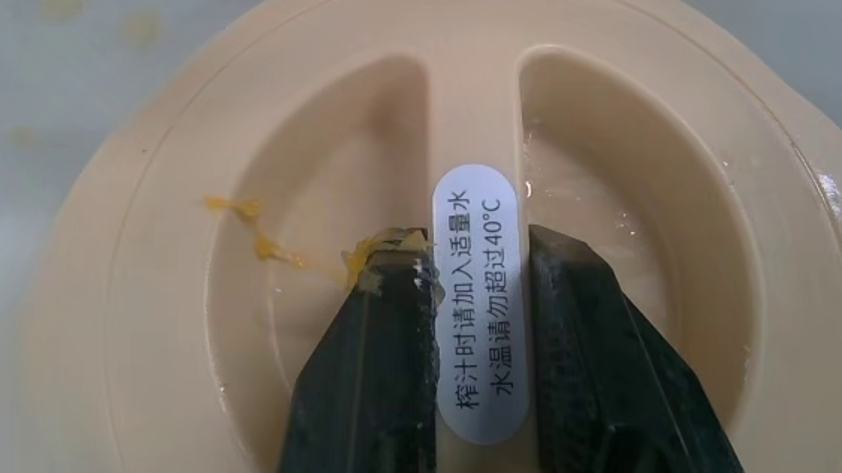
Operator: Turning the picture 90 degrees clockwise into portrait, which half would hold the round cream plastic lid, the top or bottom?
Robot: bottom
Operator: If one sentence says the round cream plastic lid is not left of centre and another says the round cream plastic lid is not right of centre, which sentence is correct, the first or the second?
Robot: the first
